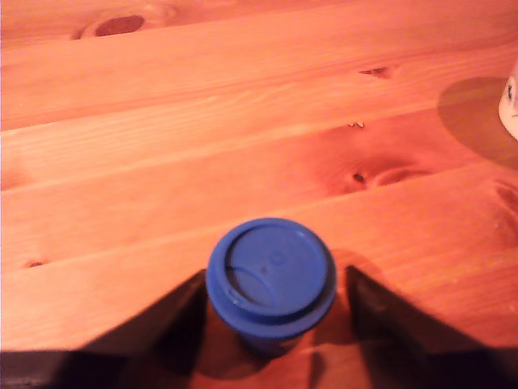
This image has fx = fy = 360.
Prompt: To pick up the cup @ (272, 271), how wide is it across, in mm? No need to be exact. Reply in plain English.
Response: The physical width of the cup @ (272, 271) comes out to 35 mm.

